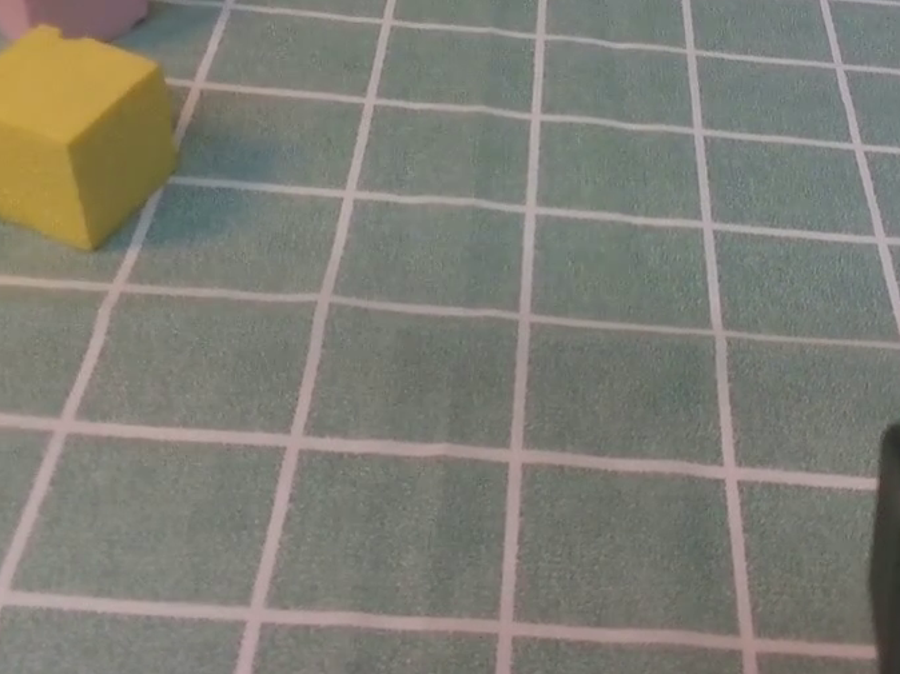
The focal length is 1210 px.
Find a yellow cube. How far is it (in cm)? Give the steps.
Pixel: (58, 114)
Endpoints: (24, 226), (96, 42)
Span in the image = √((96 − 24)² + (226 − 42)²) = 198 px
Real span ≈ 4.8 cm
Distance = focal length × real span / span in the image = 1210 × 4.8 / 198 = 29.3 cm
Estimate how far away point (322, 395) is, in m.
0.27
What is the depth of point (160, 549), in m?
0.24
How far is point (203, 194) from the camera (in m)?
0.32
